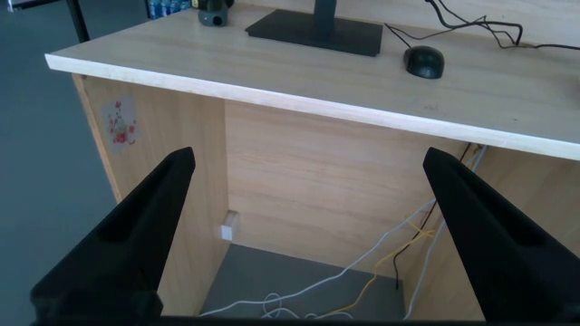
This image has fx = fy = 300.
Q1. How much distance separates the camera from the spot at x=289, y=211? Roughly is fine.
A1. 1.04m

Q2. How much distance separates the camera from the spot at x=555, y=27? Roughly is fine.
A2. 0.62m

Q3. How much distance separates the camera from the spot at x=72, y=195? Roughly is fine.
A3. 1.31m

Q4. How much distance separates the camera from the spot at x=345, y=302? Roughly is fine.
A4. 1.06m

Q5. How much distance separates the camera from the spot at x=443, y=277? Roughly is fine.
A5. 0.84m

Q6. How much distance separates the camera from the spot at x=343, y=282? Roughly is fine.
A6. 1.10m

